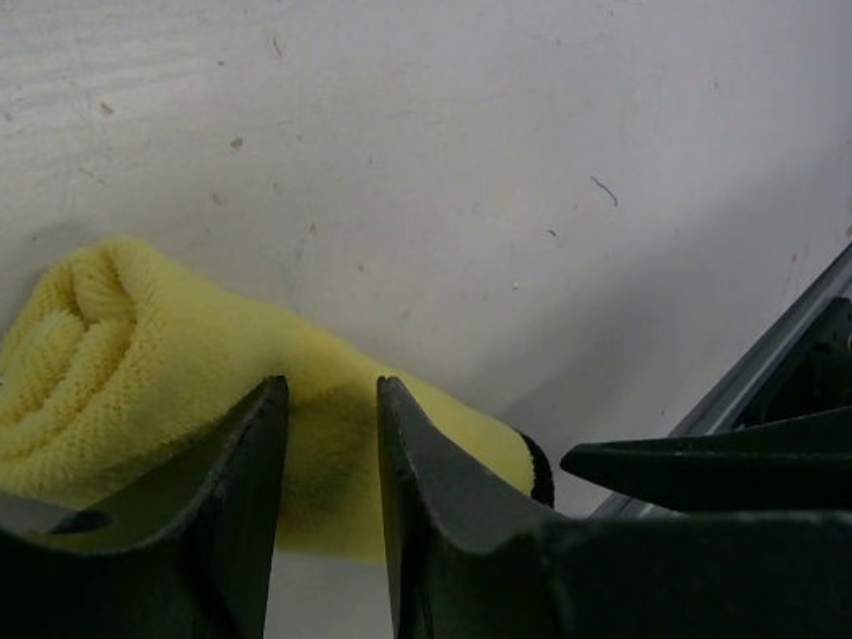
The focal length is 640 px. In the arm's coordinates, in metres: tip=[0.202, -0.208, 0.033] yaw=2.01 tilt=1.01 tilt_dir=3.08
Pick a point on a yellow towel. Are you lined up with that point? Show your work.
Yellow towel: pixel (126, 353)
Where the gripper would land if it went straight down: (318, 383)
Offset right in the picture ≈ -0.047 m
Offset up in the picture ≈ 0.011 m
Picture right, in the arm's axes = (cos(yaw), sin(yaw)) = (cos(2.01), sin(2.01)) = (-0.425, 0.905)
Picture up, in the arm's axes = (-sin(yaw), cos(yaw)) = (-0.905, -0.425)
Move = offset right · picture right + offset up · picture up = -0.047 · (-0.425, 0.905) + 0.011 · (-0.905, -0.425) = (0.010, -0.047) m
New position = tip + move = (0.202, -0.208) + (0.010, -0.047) = (0.212, -0.255) m
Length of the move = √(0.010² + (-0.047)²) = 0.048 m
Lined up (within 0.02 m)? 0.048 ≥ 0.02, so no
